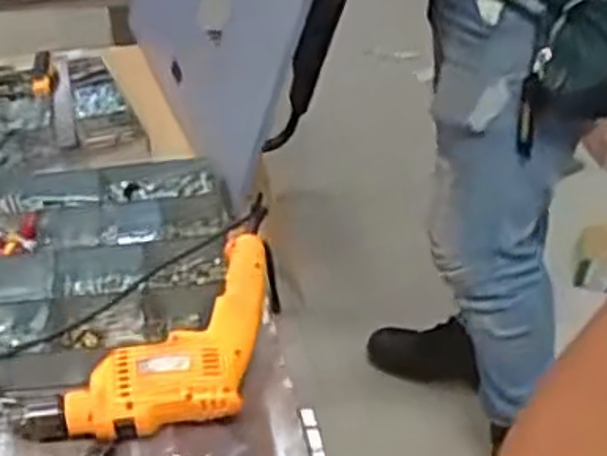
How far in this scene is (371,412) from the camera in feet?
5.72

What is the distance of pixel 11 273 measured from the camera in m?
1.05

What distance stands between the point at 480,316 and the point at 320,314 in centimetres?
45.3

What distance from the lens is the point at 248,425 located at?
2.849 feet

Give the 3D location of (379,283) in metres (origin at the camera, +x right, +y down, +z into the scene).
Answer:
(0.146, 0.112, 1.779)

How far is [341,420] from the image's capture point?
1.71 m

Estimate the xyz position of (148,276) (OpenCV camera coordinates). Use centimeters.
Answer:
(-17.4, 5.5, 98.3)

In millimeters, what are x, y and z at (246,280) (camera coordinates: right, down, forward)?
(-58, 53, 891)

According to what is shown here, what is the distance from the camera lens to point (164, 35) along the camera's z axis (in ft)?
4.87

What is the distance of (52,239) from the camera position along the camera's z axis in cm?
110.3

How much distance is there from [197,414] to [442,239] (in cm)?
61.7

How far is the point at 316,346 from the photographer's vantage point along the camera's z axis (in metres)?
1.83

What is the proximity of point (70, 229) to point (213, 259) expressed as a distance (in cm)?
20.6

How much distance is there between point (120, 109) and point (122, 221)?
330mm

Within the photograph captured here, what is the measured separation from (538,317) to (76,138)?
761mm

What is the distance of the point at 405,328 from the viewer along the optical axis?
184.4cm

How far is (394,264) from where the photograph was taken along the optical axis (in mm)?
1768
